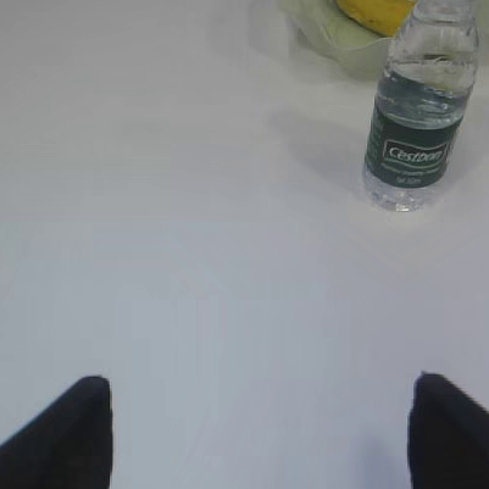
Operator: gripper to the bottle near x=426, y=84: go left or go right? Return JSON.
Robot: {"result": "right"}
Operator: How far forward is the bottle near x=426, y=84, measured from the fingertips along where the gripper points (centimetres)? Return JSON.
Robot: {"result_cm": 27.7}
